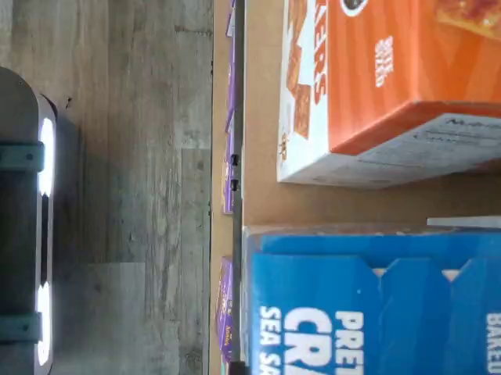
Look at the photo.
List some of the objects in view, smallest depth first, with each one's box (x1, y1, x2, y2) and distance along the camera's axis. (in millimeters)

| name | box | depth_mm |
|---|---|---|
| orange cracker box | [277, 0, 501, 188] | 146 |
| purple box | [222, 126, 235, 215] | 787 |
| purple box | [216, 257, 232, 362] | 788 |
| purple box | [225, 38, 236, 132] | 811 |
| purple box | [226, 0, 235, 38] | 920 |

